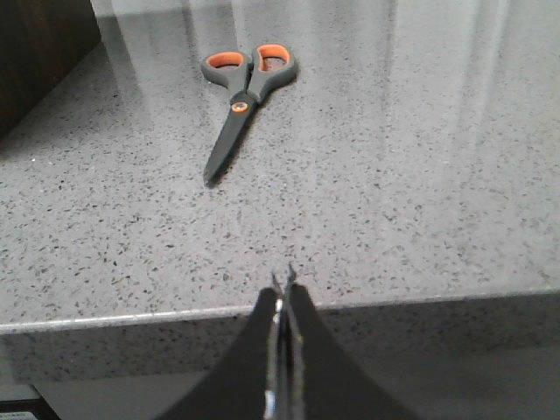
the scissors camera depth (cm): 30
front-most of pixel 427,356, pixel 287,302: pixel 287,302
